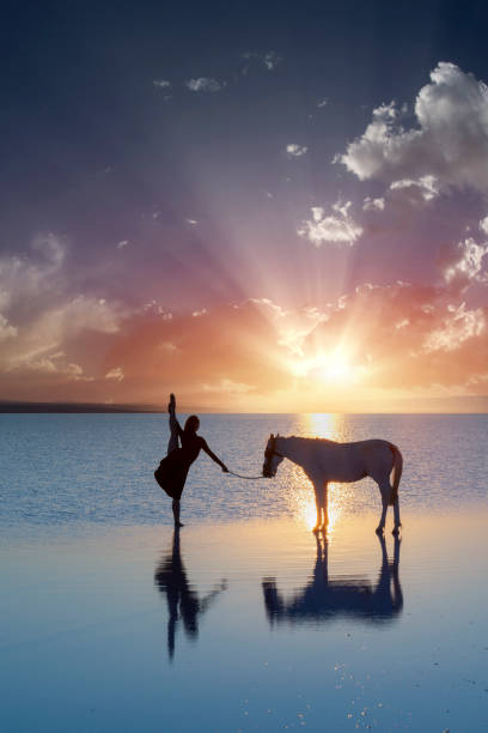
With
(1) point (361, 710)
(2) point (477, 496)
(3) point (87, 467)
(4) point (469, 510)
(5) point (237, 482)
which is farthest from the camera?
(3) point (87, 467)

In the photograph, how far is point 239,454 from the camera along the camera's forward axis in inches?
1868

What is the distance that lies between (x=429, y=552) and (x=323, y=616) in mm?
4455

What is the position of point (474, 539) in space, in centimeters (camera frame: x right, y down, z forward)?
(454, 341, 1223)

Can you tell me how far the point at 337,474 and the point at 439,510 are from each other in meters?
4.48

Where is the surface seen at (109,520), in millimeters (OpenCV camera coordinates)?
(-3373, 3853, 15562)

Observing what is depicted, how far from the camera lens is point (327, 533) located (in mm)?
13328

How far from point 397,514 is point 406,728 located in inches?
342

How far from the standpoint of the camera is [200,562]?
10.4 meters

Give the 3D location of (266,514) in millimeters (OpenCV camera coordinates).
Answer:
(589, 3930, 16516)

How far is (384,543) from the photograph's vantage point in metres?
12.1

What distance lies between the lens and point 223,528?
14062 millimetres

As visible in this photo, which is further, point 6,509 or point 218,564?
point 6,509

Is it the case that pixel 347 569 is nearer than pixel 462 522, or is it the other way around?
pixel 347 569

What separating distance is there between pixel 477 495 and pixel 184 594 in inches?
573

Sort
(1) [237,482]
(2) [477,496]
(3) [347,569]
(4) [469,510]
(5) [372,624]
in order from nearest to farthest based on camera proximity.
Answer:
1. (5) [372,624]
2. (3) [347,569]
3. (4) [469,510]
4. (2) [477,496]
5. (1) [237,482]

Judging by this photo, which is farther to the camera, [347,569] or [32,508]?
[32,508]

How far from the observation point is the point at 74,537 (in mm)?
12969

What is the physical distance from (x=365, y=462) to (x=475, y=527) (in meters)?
2.80

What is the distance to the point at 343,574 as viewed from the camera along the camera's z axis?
9.47m

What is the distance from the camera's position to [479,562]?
399 inches

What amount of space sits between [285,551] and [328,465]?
307cm

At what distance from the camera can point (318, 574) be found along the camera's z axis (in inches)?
372
